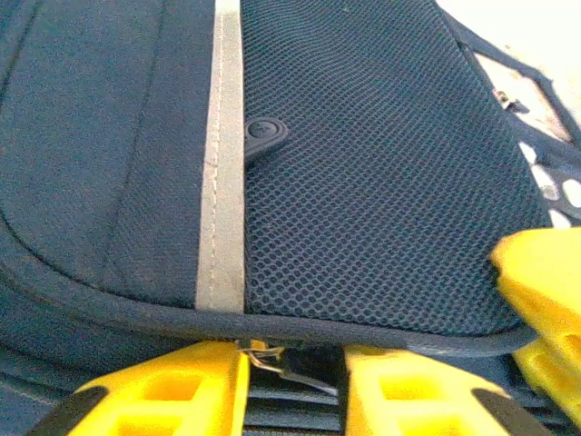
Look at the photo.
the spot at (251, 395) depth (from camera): 0.089 m.
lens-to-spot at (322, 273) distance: 0.089 m.
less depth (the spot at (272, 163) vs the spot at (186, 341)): The spot at (186, 341).
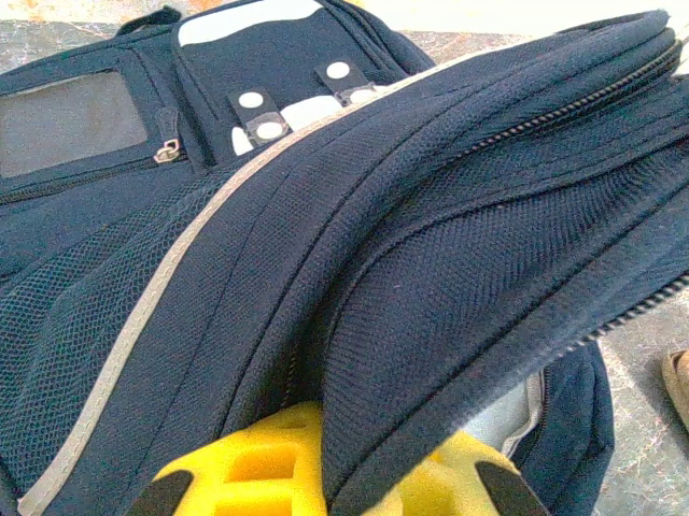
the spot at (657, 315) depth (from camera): 0.375 m.
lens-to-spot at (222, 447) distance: 0.069 m.
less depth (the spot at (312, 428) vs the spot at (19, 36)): The spot at (312, 428).
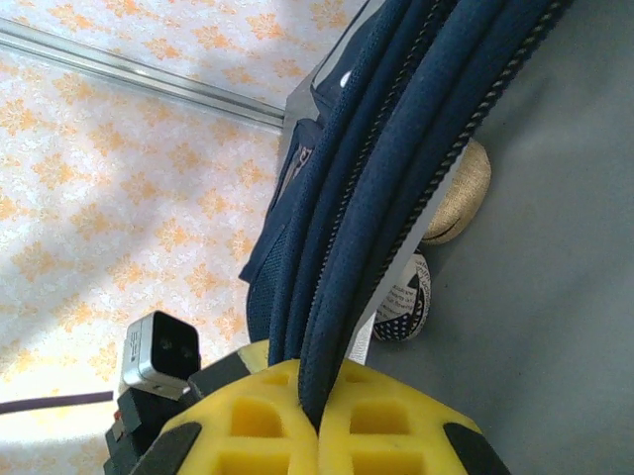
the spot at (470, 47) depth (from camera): 0.050 m.
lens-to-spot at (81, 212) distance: 0.608 m.
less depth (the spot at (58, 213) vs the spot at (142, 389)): The spot at (142, 389).
